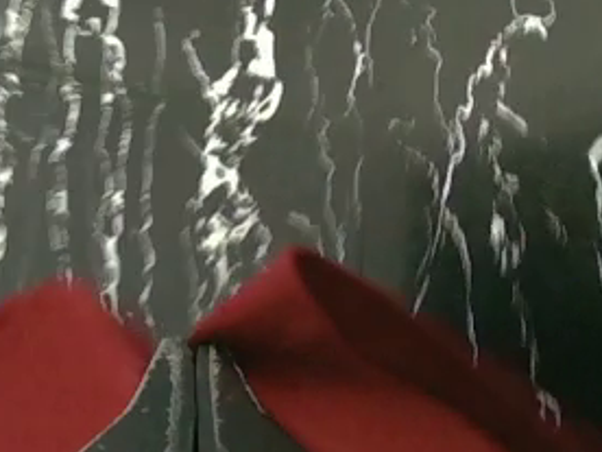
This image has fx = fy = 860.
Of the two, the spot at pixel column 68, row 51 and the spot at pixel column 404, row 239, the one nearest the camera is the spot at pixel column 404, row 239.
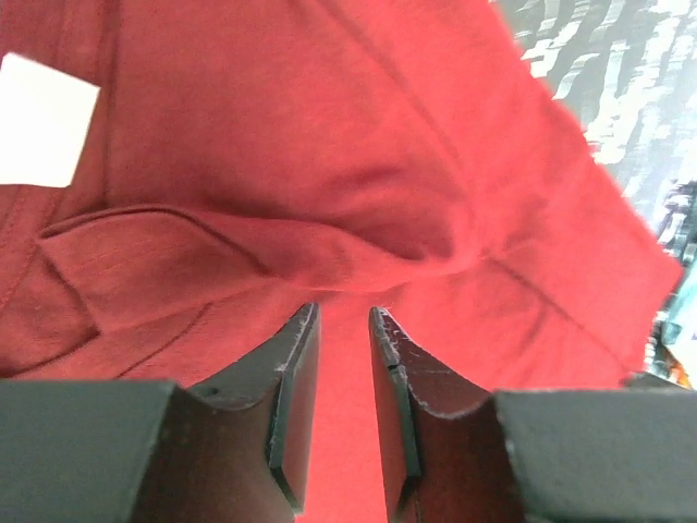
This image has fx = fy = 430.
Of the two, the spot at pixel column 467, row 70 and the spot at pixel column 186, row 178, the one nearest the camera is the spot at pixel column 186, row 178.
